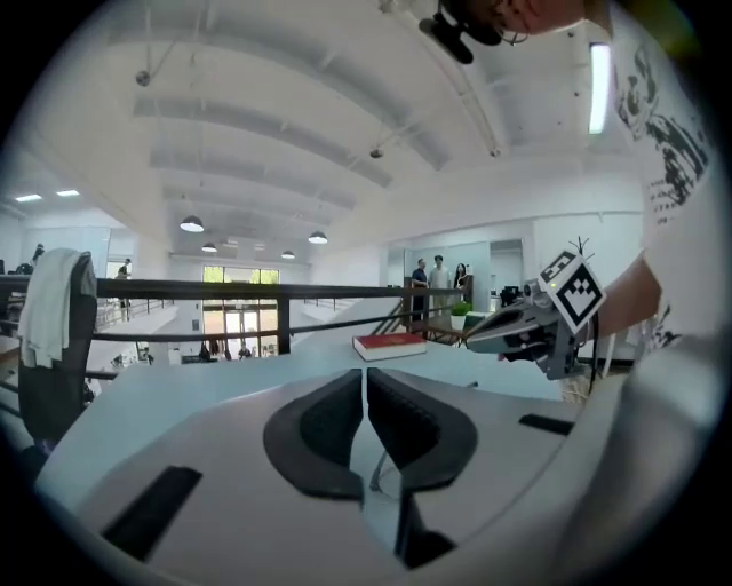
How far is the spot at <327, 168> from where the picture was taken? Answer in meters.
Answer:
3.72
Please compare the spot at <458, 181> and the spot at <288, 361> and say which is nearer to the camera.
Answer:
spot at <288, 361>
What is the distance between the camera and the spot at <281, 246>? Answer in meters.
Answer:
5.72
Quick one: depth of the spot at <450, 220>? Answer in meters.
Answer:
3.28
Could you figure out which of the spot at <225, 206> and the spot at <211, 268> is farther away?
Answer:
spot at <211, 268>
How far do you reckon the spot at <327, 168> is from the spot at <281, 246>? Answer in meters.
Answer:
3.22
